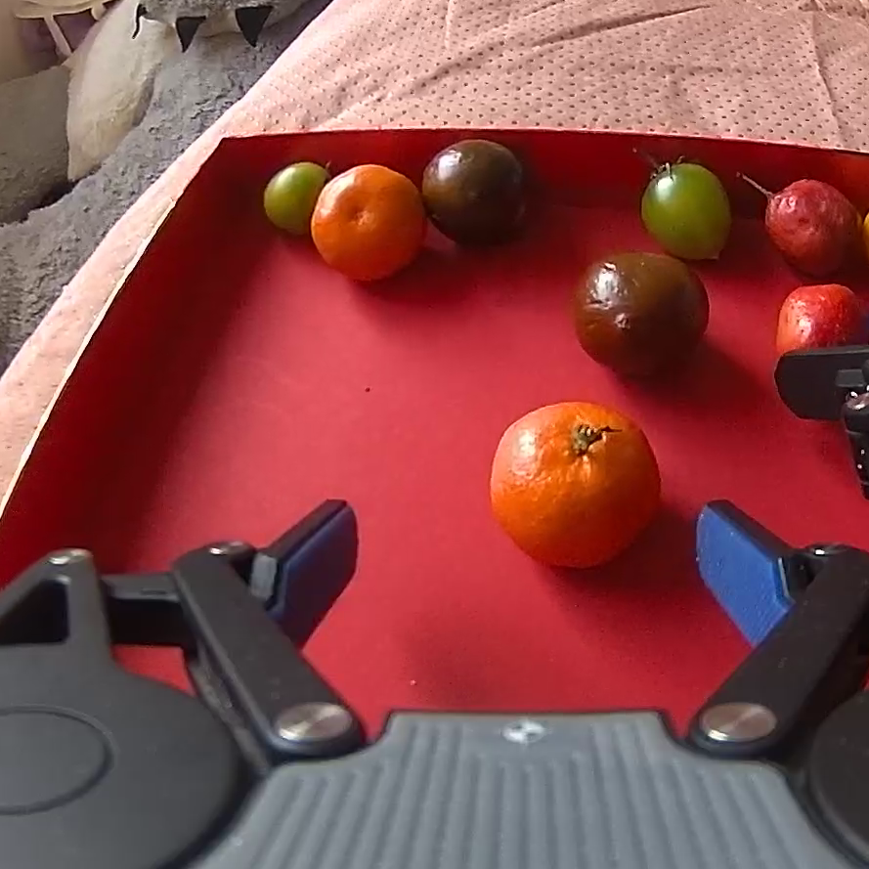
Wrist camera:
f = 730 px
The true width of the large orange mandarin near [576, 484] is 4 cm.
For the large orange mandarin near [576, 484] versus the grey plush toy near [28, 244], the deeper object is the grey plush toy.
